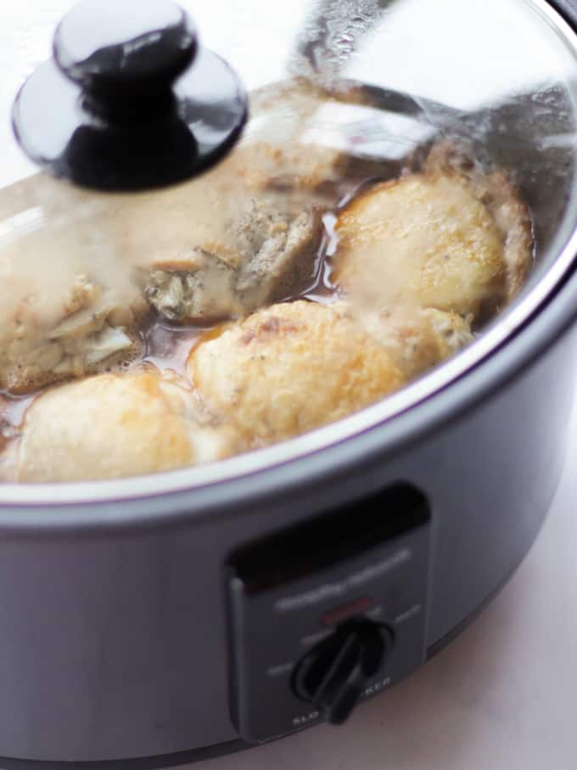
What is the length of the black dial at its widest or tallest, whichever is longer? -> Approximately 1.5 inches.
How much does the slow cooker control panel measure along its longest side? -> Approximately 4.2 inches.
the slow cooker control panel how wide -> Approximately 2.9 inches.
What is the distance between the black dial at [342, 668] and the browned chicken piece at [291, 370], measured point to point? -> Approximately 4.6 inches.
